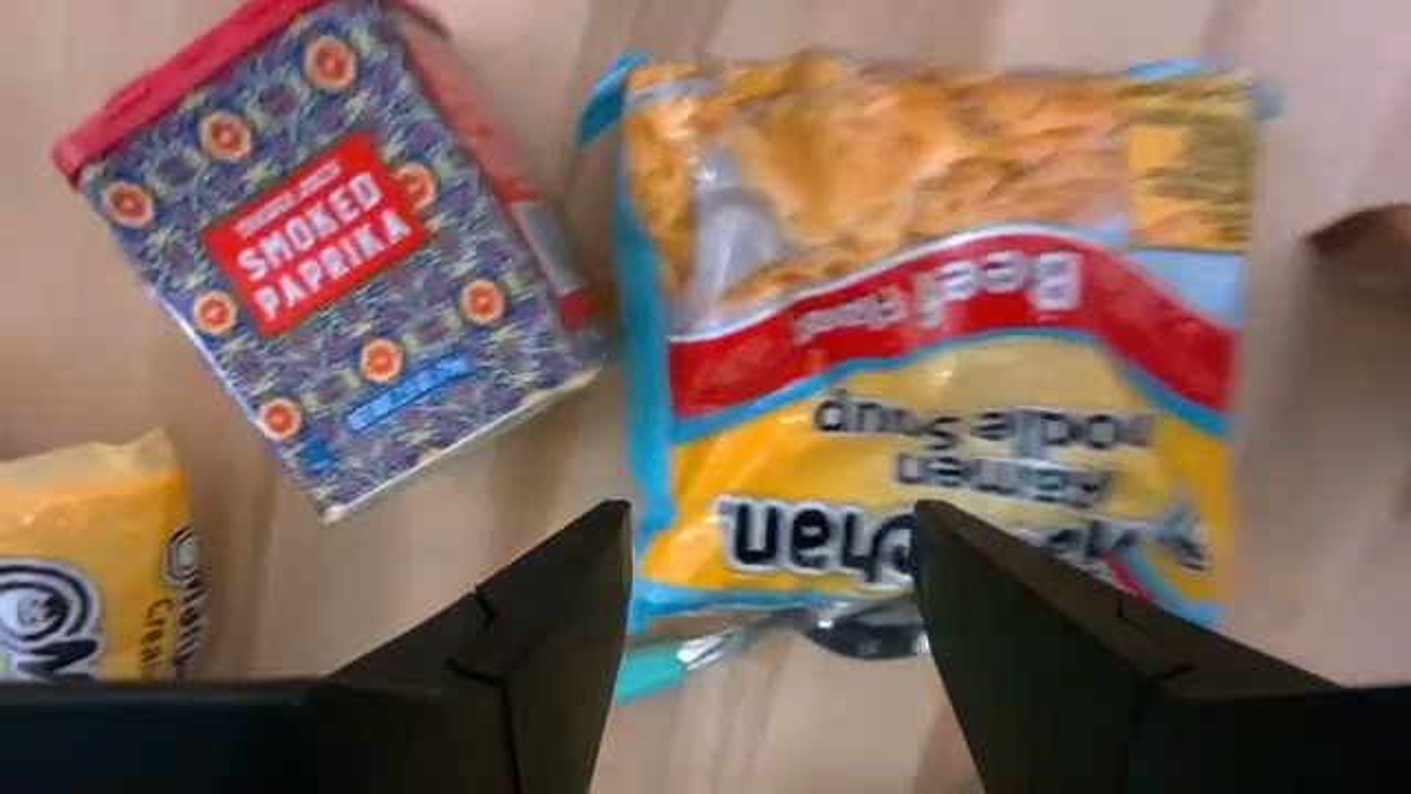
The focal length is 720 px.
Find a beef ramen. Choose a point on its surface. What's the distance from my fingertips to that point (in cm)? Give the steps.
Where the fingertips would meet: pixel (778, 529), depth ≈ 11.0 cm
Beef ramen: pixel (927, 351), depth ≈ 12.2 cm
Ahead = object depth - fingertip depth = 12.2 - 11.0 = 1.2 cm
Right of the fingertips ≈ 2.7 cm
Down from the fingertips ≈ -2.8 cm
Straight-line distance = √(ahead² + right² + down²) = √(1.2² + 2.7² + (-2.8)²) = 4.1 cm
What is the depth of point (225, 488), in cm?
18.1
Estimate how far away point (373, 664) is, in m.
0.059
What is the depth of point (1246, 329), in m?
0.168
